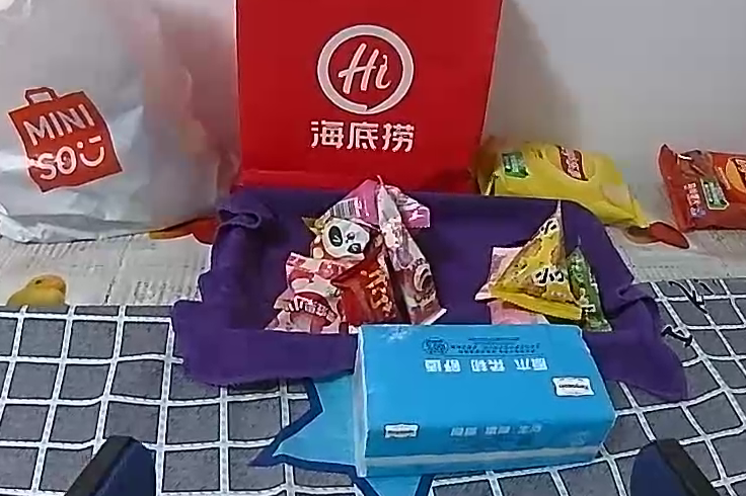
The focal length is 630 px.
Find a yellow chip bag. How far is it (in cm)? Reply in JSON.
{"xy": [535, 283], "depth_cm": 45.8}
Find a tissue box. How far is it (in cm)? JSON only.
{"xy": [445, 398], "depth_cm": 35.7}
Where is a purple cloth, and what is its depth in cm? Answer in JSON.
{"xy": [220, 338], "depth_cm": 40.8}
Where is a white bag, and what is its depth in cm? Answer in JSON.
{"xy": [57, 82], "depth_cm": 43.8}
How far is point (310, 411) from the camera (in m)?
0.409
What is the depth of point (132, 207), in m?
0.537
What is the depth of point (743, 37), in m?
0.661
